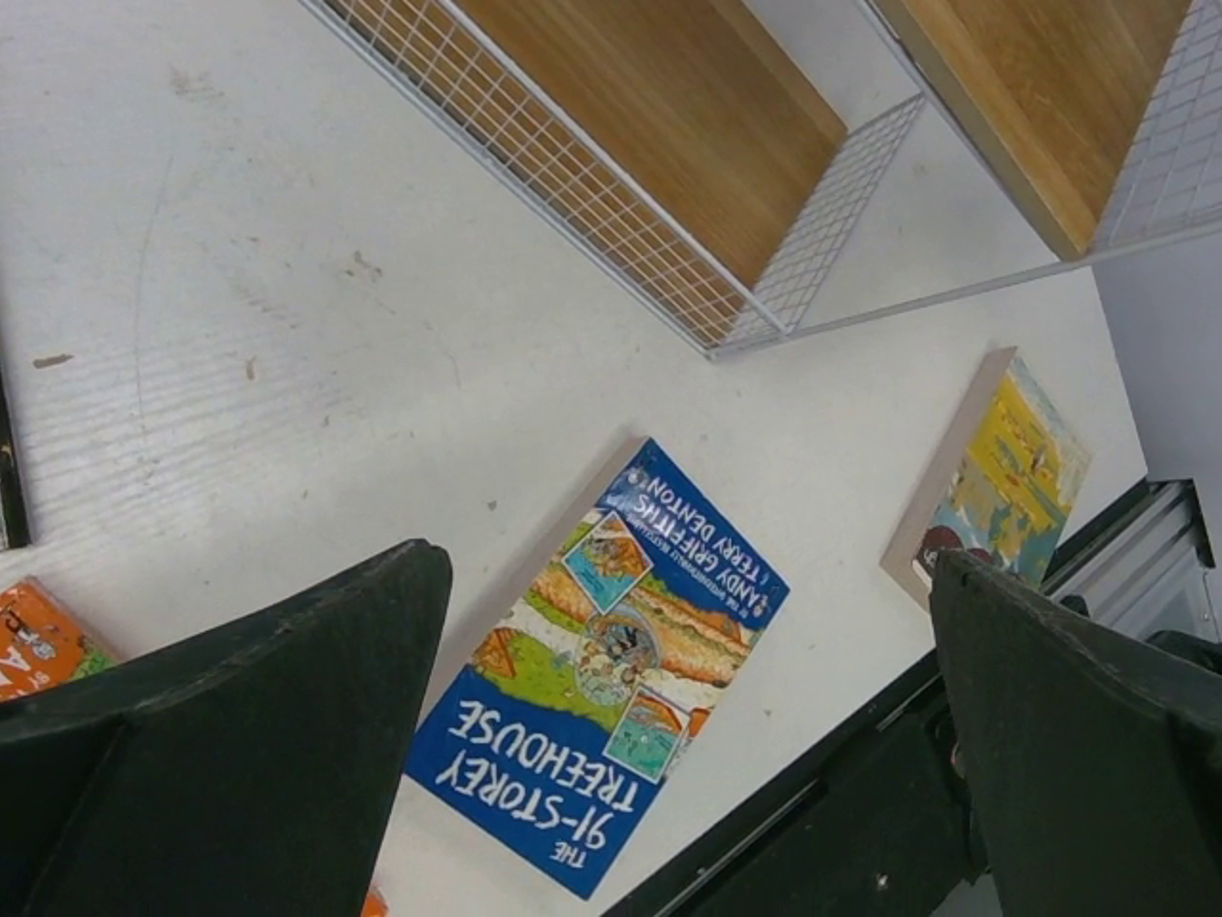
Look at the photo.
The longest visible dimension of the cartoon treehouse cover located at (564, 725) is 19.4 cm.
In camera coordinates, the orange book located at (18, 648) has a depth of 29.0 cm.
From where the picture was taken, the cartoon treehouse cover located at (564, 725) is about 40.2 cm away.
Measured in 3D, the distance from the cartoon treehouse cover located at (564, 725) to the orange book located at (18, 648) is 21.6 cm.
